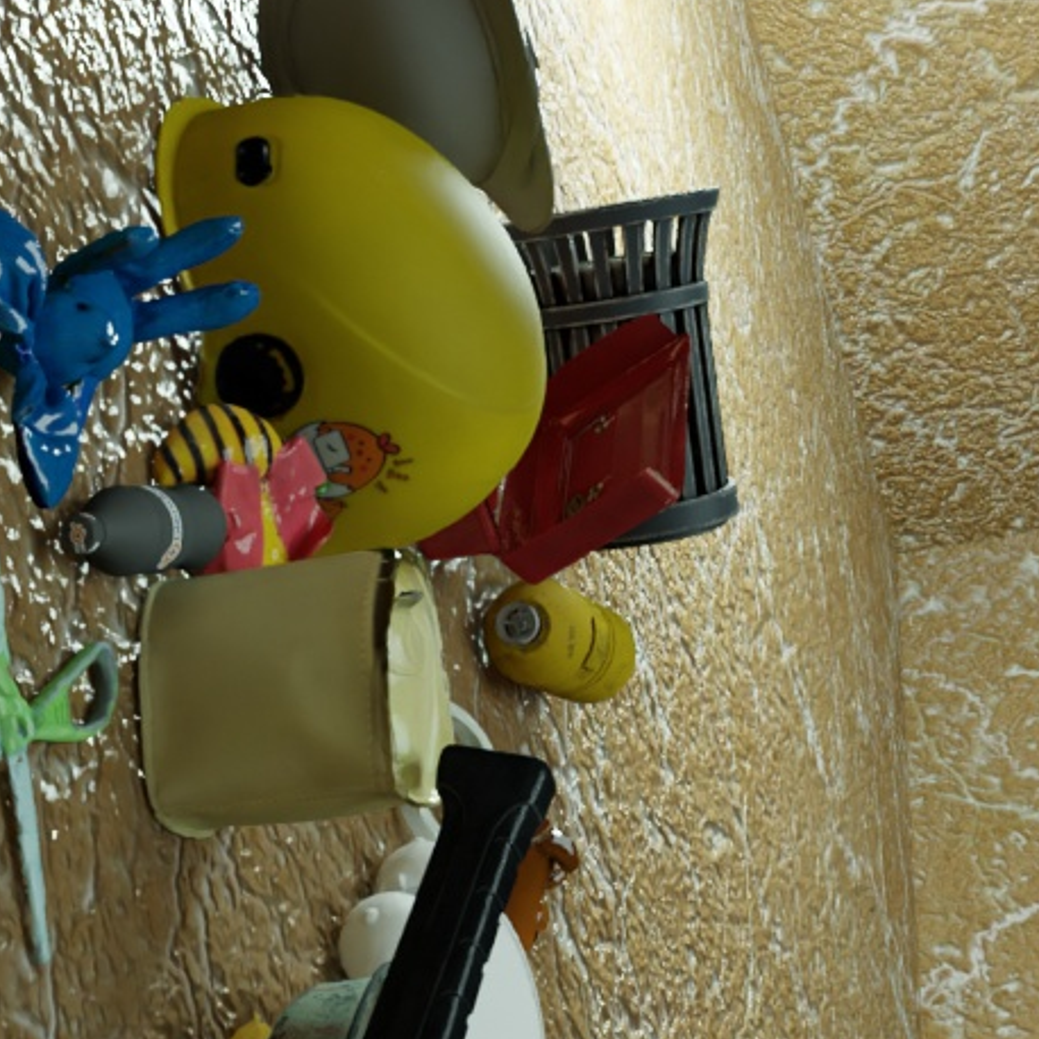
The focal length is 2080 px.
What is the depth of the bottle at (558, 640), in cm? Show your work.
Endpoints: (480, 638), (634, 638)
True size ≈ 9.9 cm
Size in the image = 634 - 480 = 154 px
Distance = focal length * true size / size in the image = 2080 * 9.9 / 154 = 133.7 cm
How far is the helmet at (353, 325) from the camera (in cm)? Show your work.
Endpoints: (350, 101), (350, 551)
True size ≈ 21.6 cm
Size in the image = 551 - 101 = 450 px
Distance = focal length * true size / size in the image = 2080 * 21.6 / 450 = 99.8 cm
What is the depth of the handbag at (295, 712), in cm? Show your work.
Endpoints: (137, 698), (451, 700)
True size ≈ 13.1 cm
Size in the image = sqrt((451 - 137)^2 + (700 - 698)^2) = 314 px
Distance = focal length * true size / size in the image = 2080 * 13.1 / 314 = 86.8 cm
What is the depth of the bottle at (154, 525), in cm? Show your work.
Endpoints: (63, 528), (226, 528)
True size ≈ 6.6 cm
Size in the image = 226 - 63 = 163 px
Distance = focal length * true size / size in the image = 2080 * 6.6 / 163 = 84.2 cm
